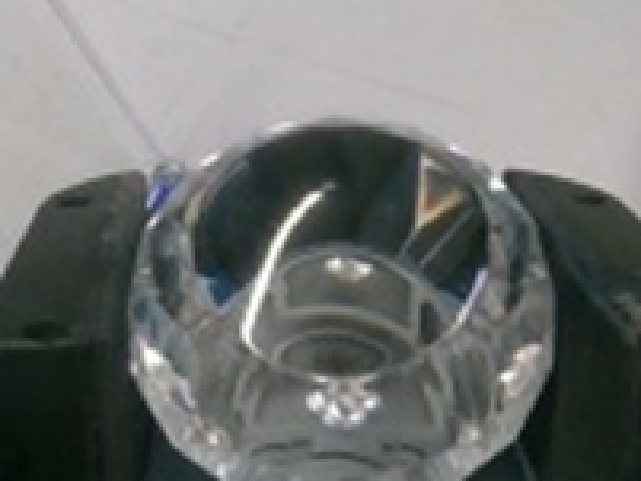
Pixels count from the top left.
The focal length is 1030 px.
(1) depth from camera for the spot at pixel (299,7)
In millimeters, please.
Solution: 267
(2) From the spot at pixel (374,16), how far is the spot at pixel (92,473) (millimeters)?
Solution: 205
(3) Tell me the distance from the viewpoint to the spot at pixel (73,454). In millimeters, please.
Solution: 77
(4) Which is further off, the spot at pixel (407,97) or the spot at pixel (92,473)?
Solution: spot at pixel (407,97)
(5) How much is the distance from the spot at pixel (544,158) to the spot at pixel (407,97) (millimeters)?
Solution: 36
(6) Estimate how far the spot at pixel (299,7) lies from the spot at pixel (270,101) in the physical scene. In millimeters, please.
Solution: 30
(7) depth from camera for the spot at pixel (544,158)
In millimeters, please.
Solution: 247
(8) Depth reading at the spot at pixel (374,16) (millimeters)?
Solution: 266
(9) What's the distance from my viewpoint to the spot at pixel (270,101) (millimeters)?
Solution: 252
